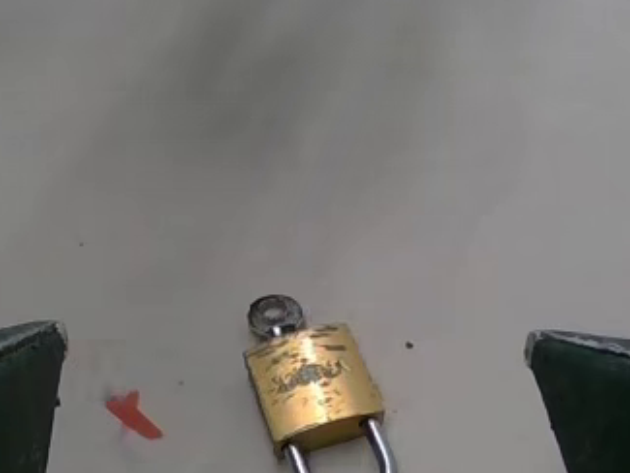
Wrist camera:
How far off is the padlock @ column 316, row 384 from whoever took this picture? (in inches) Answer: about 5.9in
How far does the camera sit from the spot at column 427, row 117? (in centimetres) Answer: about 21.1cm
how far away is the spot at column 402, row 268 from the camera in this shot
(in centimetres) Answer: about 17.7cm
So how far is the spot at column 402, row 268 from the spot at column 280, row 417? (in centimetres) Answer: about 4.9cm
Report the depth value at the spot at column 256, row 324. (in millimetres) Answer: about 166mm
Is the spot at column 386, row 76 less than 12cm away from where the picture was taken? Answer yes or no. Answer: no
